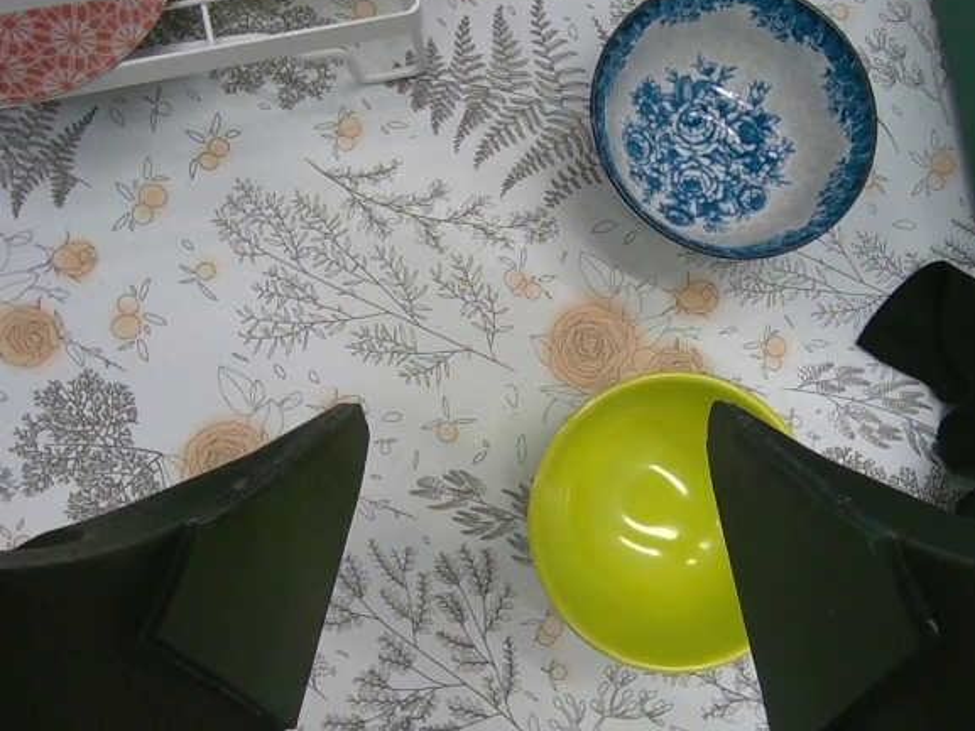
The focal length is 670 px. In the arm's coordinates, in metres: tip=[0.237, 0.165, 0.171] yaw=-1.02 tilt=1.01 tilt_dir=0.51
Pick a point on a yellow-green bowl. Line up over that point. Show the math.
Yellow-green bowl: at (651, 544)
Spot straight below the gripper: (516, 421)
Offset right in the picture: about 0.057 m
Offset up in the picture: about -0.052 m
Picture right, in the arm's axes = (cos(yaw), sin(yaw)) = (cos(-1.02), sin(-1.02)) = (0.523, -0.852)
Picture up, in the arm's axes = (-sin(yaw), cos(yaw)) = (0.852, 0.523)
Move = offset right * picture right + offset up * picture up = 0.057 * (0.523, -0.852) + (-0.052) * (0.852, 0.523) = (-0.014, -0.076) m
Goal = tip + move = (0.237, 0.165) + (-0.014, -0.076) = (0.223, 0.089) m
Distance to move = sqrt((-0.014)^2 + (-0.076)^2) = 0.077 m
Lined up to begin with (within 0.02 m)? 0.077 >= 0.02, so no
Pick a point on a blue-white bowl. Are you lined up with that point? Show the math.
Blue-white bowl: at (734, 115)
Spot straight below the gripper: (516, 421)
Offset right in the picture: about 0.101 m
Offset up in the picture: about 0.143 m
Picture right, in the arm's axes = (cos(yaw), sin(yaw)) = (cos(-1.02), sin(-1.02)) = (0.523, -0.852)
Picture up, in the arm's axes = (-sin(yaw), cos(yaw)) = (0.852, 0.523)
Move = offset right * picture right + offset up * picture up = 0.101 * (0.523, -0.852) + 0.143 * (0.852, 0.523) = (0.175, -0.011) m
Goal = tip + move = (0.237, 0.165) + (0.175, -0.011) = (0.412, 0.154) m
Distance to move = sqrt(0.175^2 + (-0.011)^2) = 0.175 m
Lined up (within 0.02 m)? 0.175 >= 0.02, so no
